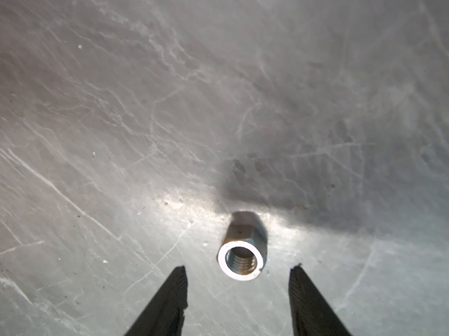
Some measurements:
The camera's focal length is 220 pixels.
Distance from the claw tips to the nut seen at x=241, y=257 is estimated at 2.3 centimeters.
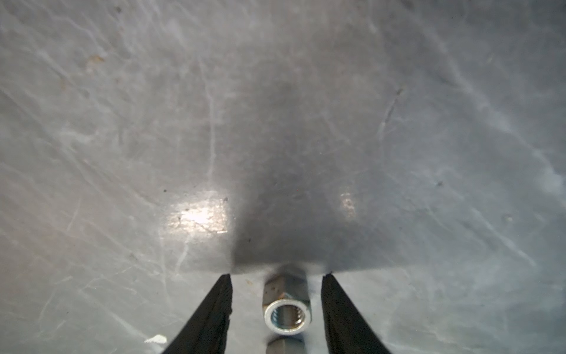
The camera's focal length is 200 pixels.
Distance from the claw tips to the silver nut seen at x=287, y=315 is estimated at 1.9 centimeters.
